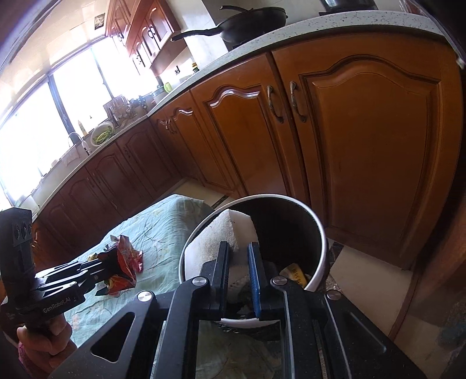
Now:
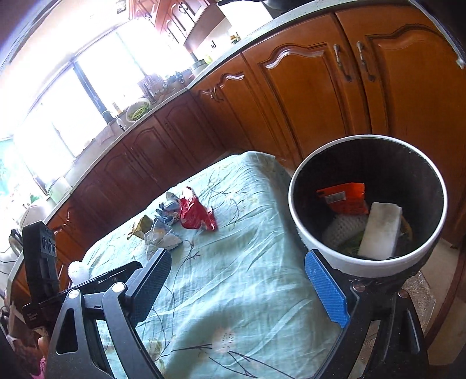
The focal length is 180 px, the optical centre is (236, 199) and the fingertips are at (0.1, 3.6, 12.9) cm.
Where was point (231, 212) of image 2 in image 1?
[153, 258]
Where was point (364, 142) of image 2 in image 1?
[265, 200]
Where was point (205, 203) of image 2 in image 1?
[139, 247]
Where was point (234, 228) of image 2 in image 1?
[152, 272]
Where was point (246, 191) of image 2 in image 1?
[165, 241]
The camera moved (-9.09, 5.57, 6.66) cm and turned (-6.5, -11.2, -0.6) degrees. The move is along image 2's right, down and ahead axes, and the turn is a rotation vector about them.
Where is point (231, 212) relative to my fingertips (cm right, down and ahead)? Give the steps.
Match in image 1: (153, 258)
Lens distortion: too large to triangulate
Estimated depth ≈ 27.7 cm
Right of the camera = (x − centre x) × depth ÷ focal length = (231 − 236) × 27.7 ÷ 180 = -0.8 cm
Down from the camera = (y − centre y) × depth ÷ focal length = (212 − 199) × 27.7 ÷ 180 = 2.0 cm
Offset = (right, down, depth) − fingertips = (-0.8, 2.0, 27.7) − (0.1, 3.6, 12.9) = (-0.9, -1.6, 14.8) cm
Would closing now pinch that exact spot? no
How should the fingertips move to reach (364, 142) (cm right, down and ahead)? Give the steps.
Match in image 1: (265, 200)
Lens distortion: too large to triangulate
Estimated depth ≈ 20.4 cm
Right of the camera ≈ 18.6 cm
Down from the camera ≈ -8.4 cm
Offset = (right, down, depth) − fingertips = (18.6, -8.4, 20.4) − (0.1, 3.6, 12.9) = (18.5, -12.0, 7.5) cm
Would closing now pinch that exact spot? no
